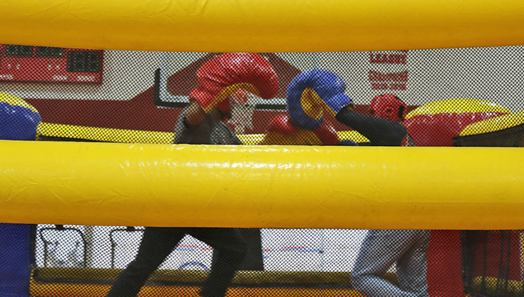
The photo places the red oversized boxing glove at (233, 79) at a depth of 403cm.
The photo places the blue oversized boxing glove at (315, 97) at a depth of 425cm.
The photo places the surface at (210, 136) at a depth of 435cm.
